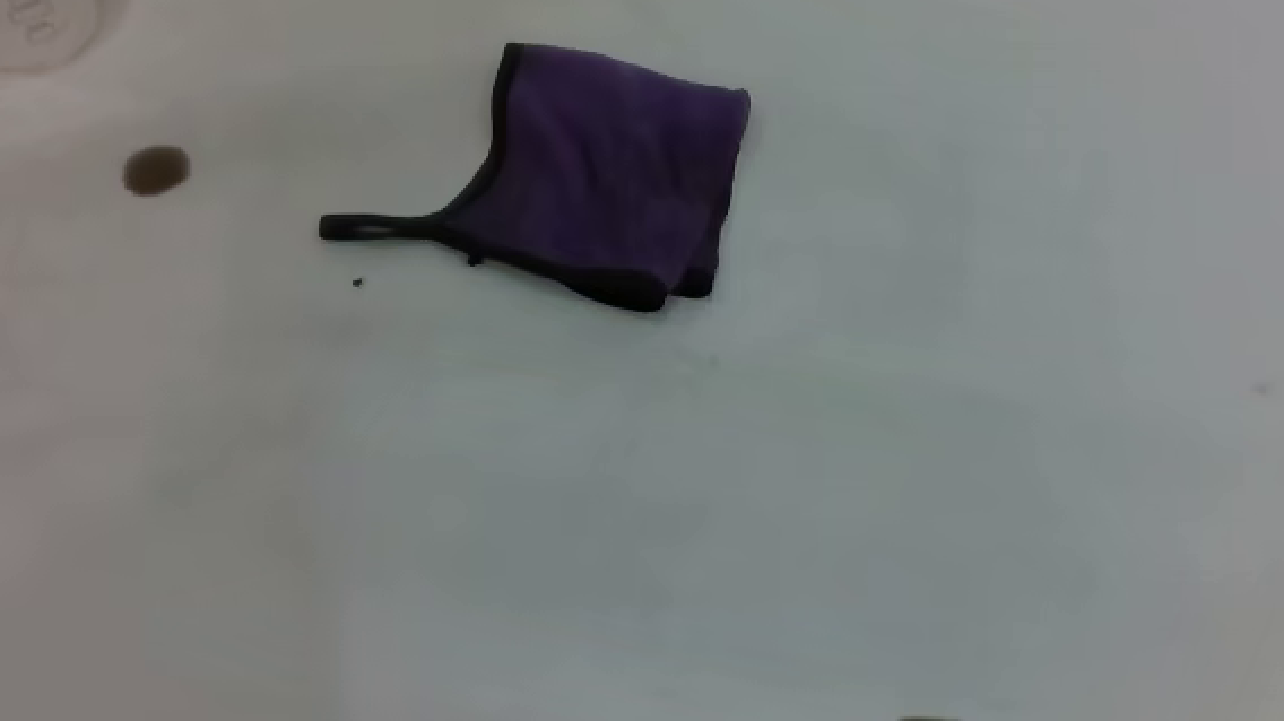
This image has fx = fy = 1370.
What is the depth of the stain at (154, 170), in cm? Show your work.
Actual size ~ 2.8 cm
Endpoints: (123, 170), (188, 170)
Size in the image = 188 - 123 = 65 px
Depth = focal length * actual size / size in the image = 1370 * 2.8 / 65 = 59.0 cm
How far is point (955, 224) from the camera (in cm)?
59.5
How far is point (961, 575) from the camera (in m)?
0.510
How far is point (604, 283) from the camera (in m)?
0.563
